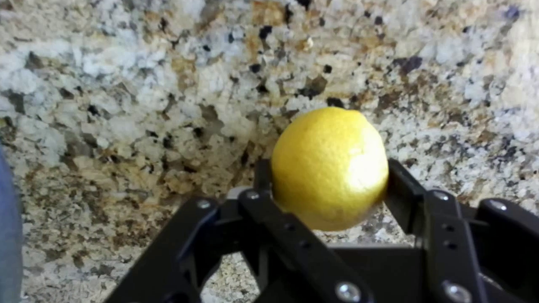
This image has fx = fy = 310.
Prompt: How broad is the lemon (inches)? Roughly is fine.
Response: approximately 2 in

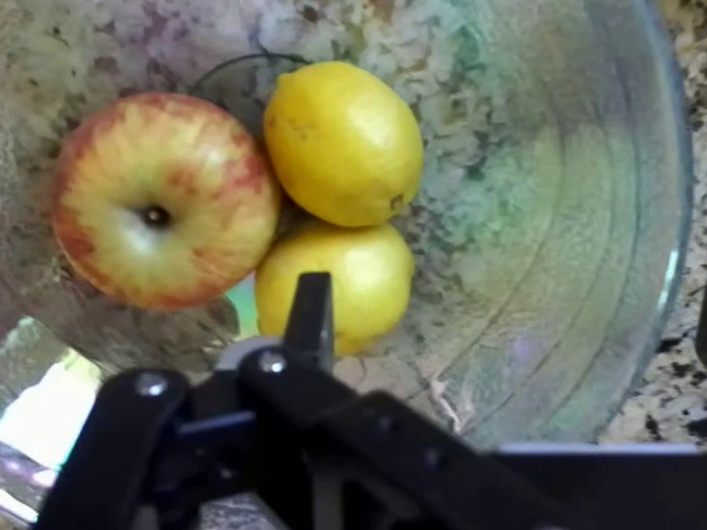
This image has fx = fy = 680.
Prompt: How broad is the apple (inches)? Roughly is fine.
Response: approximately 3 in

